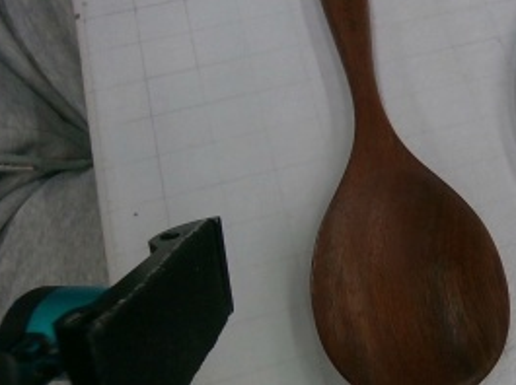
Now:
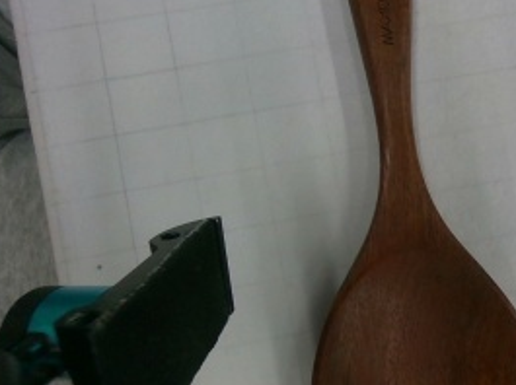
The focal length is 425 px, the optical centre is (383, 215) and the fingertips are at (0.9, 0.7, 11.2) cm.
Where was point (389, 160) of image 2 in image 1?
[361, 110]
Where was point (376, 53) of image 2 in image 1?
[345, 38]
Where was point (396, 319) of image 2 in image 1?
[377, 229]
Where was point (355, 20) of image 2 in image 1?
[328, 20]
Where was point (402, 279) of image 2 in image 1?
[378, 193]
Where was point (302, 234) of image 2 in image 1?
[298, 176]
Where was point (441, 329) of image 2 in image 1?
[414, 233]
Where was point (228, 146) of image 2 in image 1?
[238, 117]
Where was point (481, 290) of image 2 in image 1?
[444, 197]
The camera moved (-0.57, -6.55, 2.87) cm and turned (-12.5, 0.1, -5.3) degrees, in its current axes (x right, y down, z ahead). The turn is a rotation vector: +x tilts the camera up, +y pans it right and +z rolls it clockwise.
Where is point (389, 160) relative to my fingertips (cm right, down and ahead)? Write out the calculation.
Same point in image 1: (361, 110)
Lens distortion: small
With the camera's turn undone = (361, 110) rotated by (12.5, -0.1, 5.3) degrees = (374, 3)
Disparity in y = 3 - 160 = -157 px
Pixels from centre = 3 - 215 = -212 px
Depth = (focal length * move down - pixels from centre * move ahead) / disparity = (425 * (-6.55) - (-212) * 2.87) / (-157) = (-2783.75 - (-608.44)) / (-157) = -2175.31 / (-157) = 13.9 cm
Right of the camera = (x - centre x) * depth / focal length = (389 - 383) * 13.9 / 425 = 0.2 cm
Down from the camera = (y - centre y) * depth / focal length = (160 - 215) * 13.9 / 425 = -1.8 cm
From the fingertips = (right, down, depth) - fingertips = (0.2, -1.8, 13.9) - (0.9, 0.7, 11.2) = (-0.7, -2.5, 2.7) cm
Between the fingers? no
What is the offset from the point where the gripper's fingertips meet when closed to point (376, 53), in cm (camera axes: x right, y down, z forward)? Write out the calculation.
Same point in image 1: (345, 38)
Lens distortion: small
With the camera's turn undone = (345, 38) rotated by (12.5, -0.1, 5.3) degrees = (363, -87)
Disparity in y = -87 - 53 = -140 px
Pixels from centre = -87 - 215 = -302 px
Depth = (focal length * move down - pixels from centre * move ahead) / disparity = (425 * (-6.55) - (-302) * 2.87) / (-140) = (-2783.75 - (-866.74)) / (-140) = -1917.01 / (-140) = 13.7 cm
Right of the camera = (x - centre x) * depth / focal length = (376 - 383) * 13.7 / 425 = -0.2 cm
Down from the camera = (y - centre y) * depth / focal length = (53 - 215) * 13.7 / 425 = -5.2 cm
From the fingertips = (right, down, depth) - fingertips = (-0.2, -5.2, 13.7) - (0.9, 0.7, 11.2) = (-1.1, -5.9, 2.5) cm
Between the fingers? no
